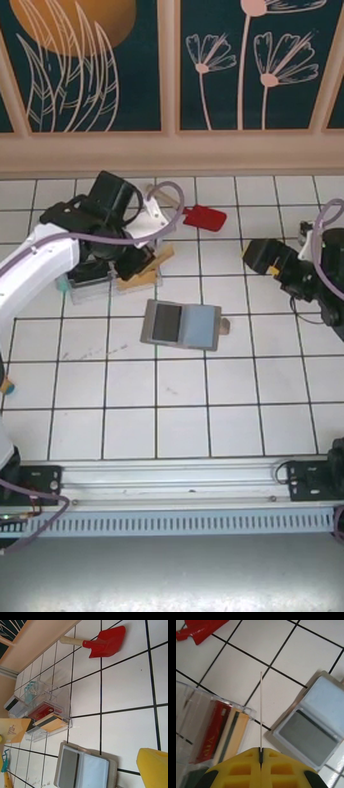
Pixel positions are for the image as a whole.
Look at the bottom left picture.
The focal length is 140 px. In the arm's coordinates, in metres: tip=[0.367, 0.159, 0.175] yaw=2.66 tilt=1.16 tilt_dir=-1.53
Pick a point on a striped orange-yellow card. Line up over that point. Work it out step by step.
Striped orange-yellow card: at (51, 722)
Going straight down, the gripper lands at: (159, 762)
Gap right in the picture ~ -0.211 m
Gap up in the picture ~ 0.106 m
Picture right, in the arm's axes = (cos(yaw), sin(yaw)) = (cos(2.66), sin(2.66)) = (-0.886, 0.463)
Picture up, in the arm's axes = (-sin(yaw), cos(yaw)) = (-0.463, -0.886)
Move = gap right * picture right + gap up * picture up = -0.211 * (-0.886, 0.463) + 0.106 * (-0.463, -0.886) = (0.138, -0.192) m
New position = tip + move = (0.367, 0.159) + (0.138, -0.192) = (0.505, -0.033) m
Length of the move = sqrt(0.138**2 + (-0.192)**2) = 0.236 m
Lined up before moving (within 0.02 m)? 0.236 >= 0.02, so no
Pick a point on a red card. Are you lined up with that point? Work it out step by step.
Red card: at (41, 712)
Going straight down, the gripper lands at: (159, 762)
Gap right in the picture ~ -0.212 m
Gap up in the picture ~ 0.129 m
Picture right, in the arm's axes = (cos(yaw), sin(yaw)) = (cos(2.66), sin(2.66)) = (-0.886, 0.463)
Picture up, in the arm's axes = (-sin(yaw), cos(yaw)) = (-0.463, -0.886)
Move = gap right * picture right + gap up * picture up = -0.212 * (-0.886, 0.463) + 0.129 * (-0.463, -0.886) = (0.128, -0.212) m
New position = tip + move = (0.367, 0.159) + (0.128, -0.212) = (0.495, -0.053) m
Length of the move = sqrt(0.128**2 + (-0.212)**2) = 0.248 m
Lined up (within 0.02 m)? 0.248 >= 0.02, so no
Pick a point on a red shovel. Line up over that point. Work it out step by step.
Red shovel: at (105, 642)
Going straight down, the gripper lands at: (159, 762)
Gap right in the picture ~ -0.034 m
Gap up in the picture ~ 0.250 m
Picture right, in the arm's axes = (cos(yaw), sin(yaw)) = (cos(2.66), sin(2.66)) = (-0.886, 0.463)
Picture up, in the arm's axes = (-sin(yaw), cos(yaw)) = (-0.463, -0.886)
Move = gap right * picture right + gap up * picture up = -0.034 * (-0.886, 0.463) + 0.250 * (-0.463, -0.886) = (-0.086, -0.237) m
New position = tip + move = (0.367, 0.159) + (-0.086, -0.237) = (0.281, -0.078) m
Length of the move = sqrt((-0.086)**2 + (-0.237)**2) = 0.252 m
Lined up before moving (within 0.02 m)? 0.252 >= 0.02, so no
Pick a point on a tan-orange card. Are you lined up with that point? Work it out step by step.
Tan-orange card: at (12, 730)
Going straight down, the gripper lands at: (159, 762)
Gap right in the picture ~ -0.179 m
Gap up in the picture ~ 0.060 m
Picture right, in the arm's axes = (cos(yaw), sin(yaw)) = (cos(2.66), sin(2.66)) = (-0.886, 0.463)
Picture up, in the arm's axes = (-sin(yaw), cos(yaw)) = (-0.463, -0.886)
Move = gap right * picture right + gap up * picture up = -0.179 * (-0.886, 0.463) + 0.060 * (-0.463, -0.886) = (0.131, -0.136) m
New position = tip + move = (0.367, 0.159) + (0.131, -0.136) = (0.498, 0.023) m
Length of the move = sqrt(0.131**2 + (-0.136)**2) = 0.189 m
Lined up (within 0.02 m)? 0.189 >= 0.02, so no
